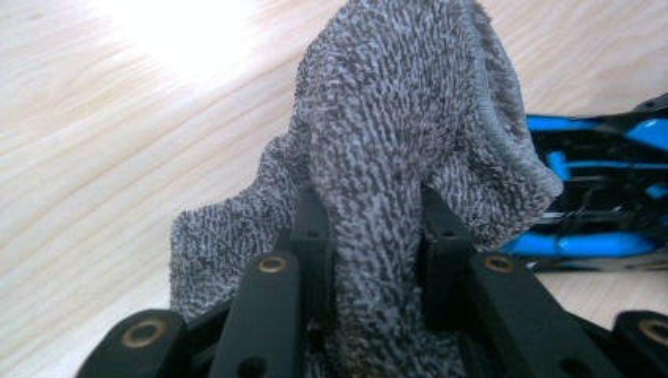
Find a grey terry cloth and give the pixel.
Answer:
(394,133)

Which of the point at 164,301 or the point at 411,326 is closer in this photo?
the point at 411,326

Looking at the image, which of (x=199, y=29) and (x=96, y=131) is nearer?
(x=96, y=131)

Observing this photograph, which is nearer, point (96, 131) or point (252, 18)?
point (96, 131)

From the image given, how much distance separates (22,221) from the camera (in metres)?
0.128

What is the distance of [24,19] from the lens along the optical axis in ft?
0.547

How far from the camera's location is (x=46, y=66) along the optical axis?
0.516ft

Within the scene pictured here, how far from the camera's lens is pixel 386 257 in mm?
74

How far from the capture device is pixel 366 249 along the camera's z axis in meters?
0.074

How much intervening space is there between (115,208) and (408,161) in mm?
118

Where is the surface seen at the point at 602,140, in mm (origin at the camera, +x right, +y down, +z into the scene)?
(106, -19, 133)

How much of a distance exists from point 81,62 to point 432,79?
6.60 inches

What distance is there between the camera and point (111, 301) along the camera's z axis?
4.71 inches

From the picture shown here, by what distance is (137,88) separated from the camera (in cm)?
15.8

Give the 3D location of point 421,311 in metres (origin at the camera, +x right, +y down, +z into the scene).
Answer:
(0.020, 0.027, 0.076)

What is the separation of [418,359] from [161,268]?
98 mm

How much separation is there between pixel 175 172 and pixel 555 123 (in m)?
0.159

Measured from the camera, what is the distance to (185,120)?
6.04 inches
